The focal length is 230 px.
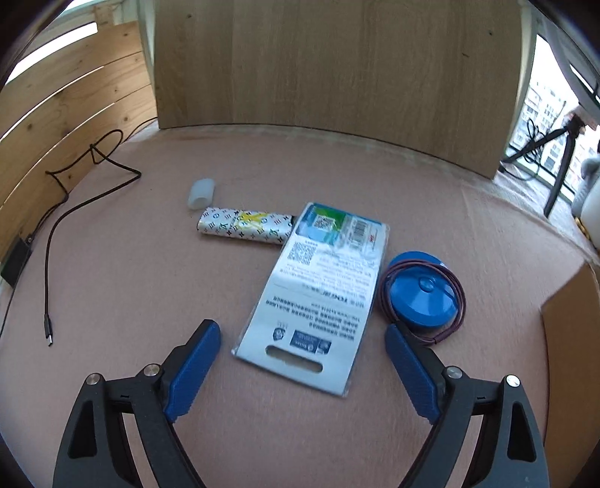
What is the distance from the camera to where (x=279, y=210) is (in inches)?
6.85

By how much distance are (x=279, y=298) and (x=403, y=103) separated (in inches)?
10.45

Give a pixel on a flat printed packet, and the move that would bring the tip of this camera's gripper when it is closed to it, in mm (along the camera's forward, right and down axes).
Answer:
(319, 297), offset (-9, 8, -17)

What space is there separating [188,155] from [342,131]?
19.9 centimetres

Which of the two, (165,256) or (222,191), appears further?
(222,191)

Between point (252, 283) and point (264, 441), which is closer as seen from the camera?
point (264, 441)

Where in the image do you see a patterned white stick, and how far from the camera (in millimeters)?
[244,226], 152 millimeters

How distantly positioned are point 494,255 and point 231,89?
379mm

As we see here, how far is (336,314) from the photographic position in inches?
4.53

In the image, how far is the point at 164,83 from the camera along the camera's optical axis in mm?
263

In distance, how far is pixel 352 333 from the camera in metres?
0.11

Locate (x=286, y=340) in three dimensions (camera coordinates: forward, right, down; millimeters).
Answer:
(110, -7, 40)

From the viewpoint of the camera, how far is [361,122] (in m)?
0.25

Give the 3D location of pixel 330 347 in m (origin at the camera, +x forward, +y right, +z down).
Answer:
(0.107, 0.015, 0.043)

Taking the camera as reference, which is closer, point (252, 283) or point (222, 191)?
point (252, 283)

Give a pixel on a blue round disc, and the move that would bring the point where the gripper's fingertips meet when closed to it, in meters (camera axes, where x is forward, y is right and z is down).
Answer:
(422,297), offset (-0.015, 0.066, -0.016)

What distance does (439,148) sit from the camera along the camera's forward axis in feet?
0.76

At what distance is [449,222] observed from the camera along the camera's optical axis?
16.8cm

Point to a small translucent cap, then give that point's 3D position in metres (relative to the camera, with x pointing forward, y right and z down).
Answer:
(201, 193), at (0.175, -0.083, -0.055)

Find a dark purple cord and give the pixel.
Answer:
(459,300)

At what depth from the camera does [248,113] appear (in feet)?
0.92

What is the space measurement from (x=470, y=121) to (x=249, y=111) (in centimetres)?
30.1
